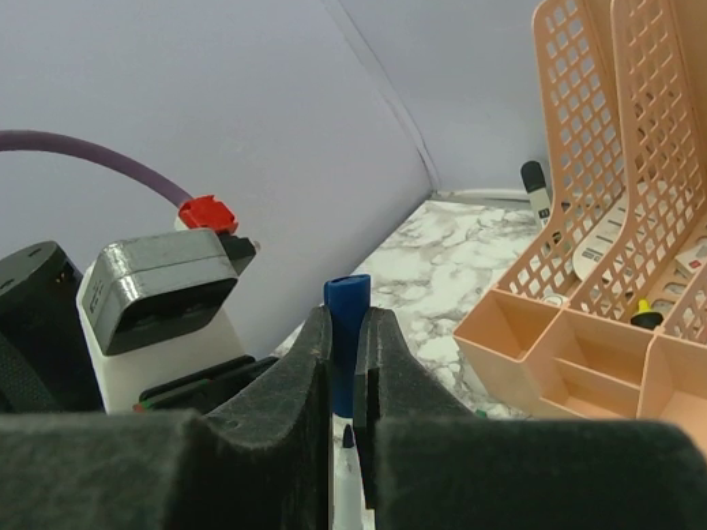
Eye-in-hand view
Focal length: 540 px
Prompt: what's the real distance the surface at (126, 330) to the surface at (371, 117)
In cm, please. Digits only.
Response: 73.4

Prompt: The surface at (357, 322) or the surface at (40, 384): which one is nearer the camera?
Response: surface at (357, 322)

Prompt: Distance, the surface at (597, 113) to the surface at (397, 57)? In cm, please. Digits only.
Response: 34.4

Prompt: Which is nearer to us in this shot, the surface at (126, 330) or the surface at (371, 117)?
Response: surface at (126, 330)

